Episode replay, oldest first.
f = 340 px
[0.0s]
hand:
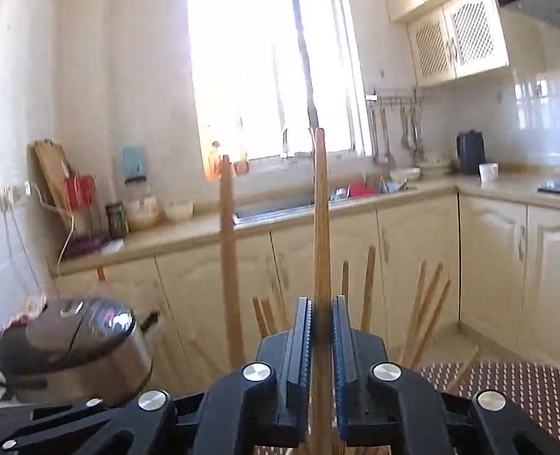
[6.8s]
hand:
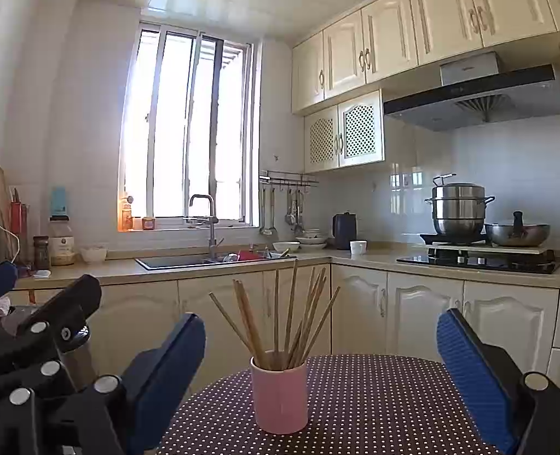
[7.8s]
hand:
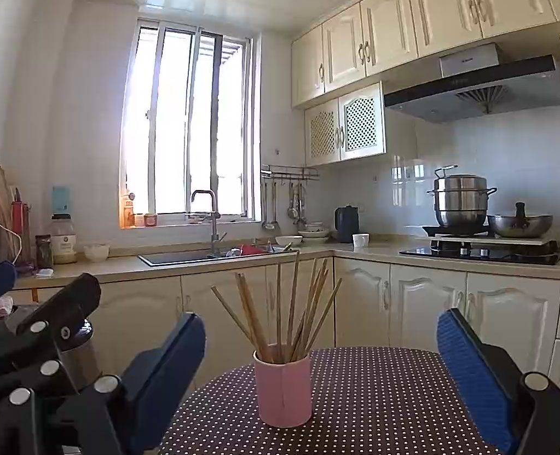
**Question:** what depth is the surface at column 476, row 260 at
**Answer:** About 1.19 metres

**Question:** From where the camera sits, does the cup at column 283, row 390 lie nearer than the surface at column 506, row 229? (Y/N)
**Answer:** Y

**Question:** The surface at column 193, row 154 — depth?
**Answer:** About 2.14 metres

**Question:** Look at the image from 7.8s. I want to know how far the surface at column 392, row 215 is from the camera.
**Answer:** About 2.15 metres

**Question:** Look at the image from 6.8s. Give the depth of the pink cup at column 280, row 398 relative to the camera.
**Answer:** About 0.43 metres

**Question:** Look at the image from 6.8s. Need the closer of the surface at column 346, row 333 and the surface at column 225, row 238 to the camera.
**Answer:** The surface at column 346, row 333

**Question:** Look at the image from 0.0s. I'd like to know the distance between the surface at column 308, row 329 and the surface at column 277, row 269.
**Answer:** About 1.12 metres

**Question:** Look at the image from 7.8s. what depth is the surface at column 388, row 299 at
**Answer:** About 1.53 metres

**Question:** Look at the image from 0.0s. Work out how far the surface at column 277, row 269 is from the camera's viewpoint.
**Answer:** About 1.22 metres

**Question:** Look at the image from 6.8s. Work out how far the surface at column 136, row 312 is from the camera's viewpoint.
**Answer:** About 1.27 metres

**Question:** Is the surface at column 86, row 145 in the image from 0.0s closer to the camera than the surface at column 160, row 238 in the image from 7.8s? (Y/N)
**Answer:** Y

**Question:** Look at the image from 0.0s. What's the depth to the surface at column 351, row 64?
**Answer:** About 1.82 metres

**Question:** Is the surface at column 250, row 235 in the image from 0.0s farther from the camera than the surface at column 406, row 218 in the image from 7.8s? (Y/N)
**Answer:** N

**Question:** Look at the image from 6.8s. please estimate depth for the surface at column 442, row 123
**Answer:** About 1.62 metres

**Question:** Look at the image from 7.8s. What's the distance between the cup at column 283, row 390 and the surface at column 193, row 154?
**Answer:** About 1.94 metres

